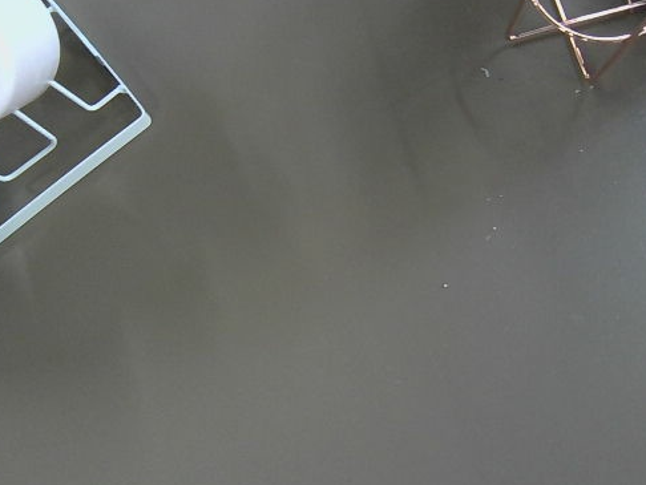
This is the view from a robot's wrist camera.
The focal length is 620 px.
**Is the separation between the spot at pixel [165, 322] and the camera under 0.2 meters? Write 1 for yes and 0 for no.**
0

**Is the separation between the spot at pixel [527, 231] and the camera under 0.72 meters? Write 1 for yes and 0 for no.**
1

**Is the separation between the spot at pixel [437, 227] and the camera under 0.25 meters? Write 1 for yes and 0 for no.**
0

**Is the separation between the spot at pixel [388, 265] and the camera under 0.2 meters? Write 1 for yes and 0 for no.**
0

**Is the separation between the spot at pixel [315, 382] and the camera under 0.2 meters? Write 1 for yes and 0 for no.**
0

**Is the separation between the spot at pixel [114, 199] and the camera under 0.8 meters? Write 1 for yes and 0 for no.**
1

